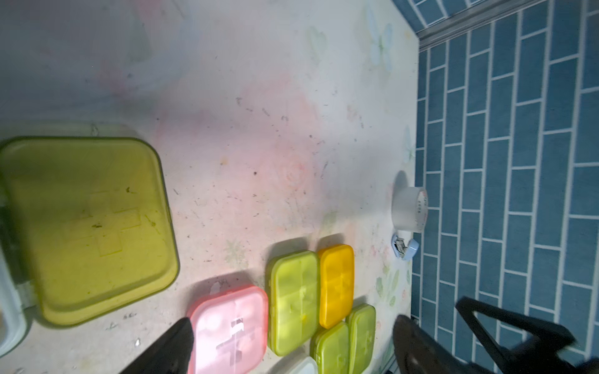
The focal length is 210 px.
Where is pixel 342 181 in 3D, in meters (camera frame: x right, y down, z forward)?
(0.075, -0.026, 0.314)

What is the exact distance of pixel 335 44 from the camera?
282 millimetres

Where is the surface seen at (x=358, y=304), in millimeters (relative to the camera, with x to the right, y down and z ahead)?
(117, 172, 370)

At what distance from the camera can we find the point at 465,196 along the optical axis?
52.7 cm

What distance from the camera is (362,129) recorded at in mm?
345

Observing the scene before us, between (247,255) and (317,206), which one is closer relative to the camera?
(247,255)

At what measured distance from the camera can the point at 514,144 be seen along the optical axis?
1.511ft

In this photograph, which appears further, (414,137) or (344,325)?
(414,137)

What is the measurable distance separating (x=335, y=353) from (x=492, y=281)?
0.475m

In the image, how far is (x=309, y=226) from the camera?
267mm

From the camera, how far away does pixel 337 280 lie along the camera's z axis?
27.8 cm

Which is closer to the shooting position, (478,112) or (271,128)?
(271,128)

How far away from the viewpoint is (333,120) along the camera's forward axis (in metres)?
0.289

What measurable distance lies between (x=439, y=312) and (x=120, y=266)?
738 mm

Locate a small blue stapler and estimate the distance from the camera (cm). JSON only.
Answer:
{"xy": [404, 248], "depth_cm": 46.4}

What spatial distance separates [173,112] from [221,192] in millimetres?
67

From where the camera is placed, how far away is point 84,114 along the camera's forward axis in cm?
12.4

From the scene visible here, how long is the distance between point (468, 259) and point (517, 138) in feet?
0.919
